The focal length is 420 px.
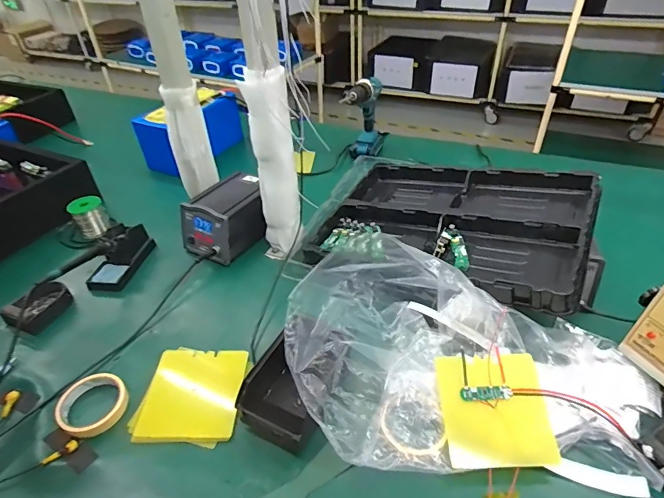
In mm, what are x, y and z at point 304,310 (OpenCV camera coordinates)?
(-39, 89, 615)

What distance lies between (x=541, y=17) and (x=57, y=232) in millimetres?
2597

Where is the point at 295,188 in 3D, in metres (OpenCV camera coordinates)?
(-0.070, -0.115, 0.802)

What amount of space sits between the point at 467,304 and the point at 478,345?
7.1 cm

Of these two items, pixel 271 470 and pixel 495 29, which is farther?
pixel 495 29

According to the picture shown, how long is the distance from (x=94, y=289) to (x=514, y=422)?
2.496 ft

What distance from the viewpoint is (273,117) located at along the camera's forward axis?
70.3cm

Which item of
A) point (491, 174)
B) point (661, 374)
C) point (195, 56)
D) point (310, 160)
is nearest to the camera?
point (661, 374)

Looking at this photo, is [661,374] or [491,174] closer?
[661,374]

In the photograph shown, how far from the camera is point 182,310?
758 millimetres

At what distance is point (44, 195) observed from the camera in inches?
35.59

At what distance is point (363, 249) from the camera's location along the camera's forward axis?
2.631 ft

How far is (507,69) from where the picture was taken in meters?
2.528

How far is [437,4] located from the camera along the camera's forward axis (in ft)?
8.133

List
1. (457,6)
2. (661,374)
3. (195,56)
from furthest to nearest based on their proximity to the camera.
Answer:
(457,6), (195,56), (661,374)

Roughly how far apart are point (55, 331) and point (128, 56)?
1819 mm

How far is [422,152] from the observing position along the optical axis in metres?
1.173

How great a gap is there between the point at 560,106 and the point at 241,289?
2369 mm

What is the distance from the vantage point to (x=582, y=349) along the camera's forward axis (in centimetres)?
63.1

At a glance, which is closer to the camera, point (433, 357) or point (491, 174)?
point (433, 357)

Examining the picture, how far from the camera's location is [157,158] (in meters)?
1.156

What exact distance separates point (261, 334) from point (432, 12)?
2514mm

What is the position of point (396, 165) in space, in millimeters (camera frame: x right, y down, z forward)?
(153, -197, 1002)
